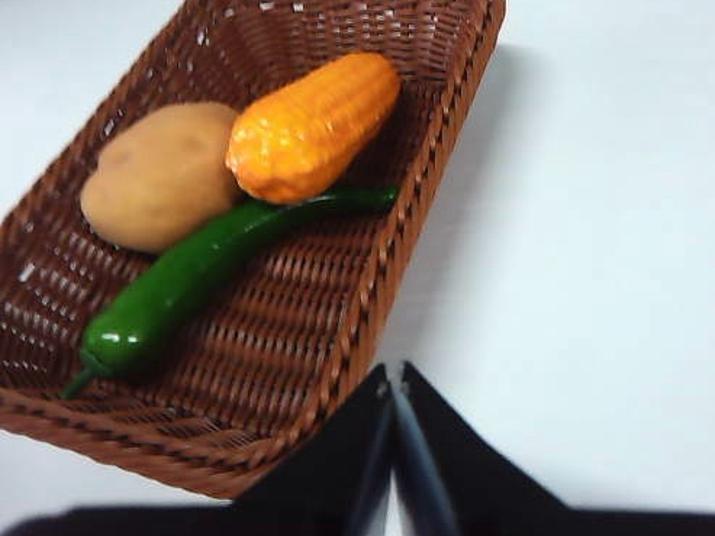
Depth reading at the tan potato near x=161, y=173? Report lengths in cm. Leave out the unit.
30.3
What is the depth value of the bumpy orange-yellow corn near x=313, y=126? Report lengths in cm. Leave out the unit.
28.7
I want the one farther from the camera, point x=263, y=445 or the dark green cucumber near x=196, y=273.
dark green cucumber near x=196, y=273
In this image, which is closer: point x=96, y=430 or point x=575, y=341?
point x=96, y=430
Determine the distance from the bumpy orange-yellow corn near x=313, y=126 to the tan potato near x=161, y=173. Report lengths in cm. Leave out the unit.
7.4
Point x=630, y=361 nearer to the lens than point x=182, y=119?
yes
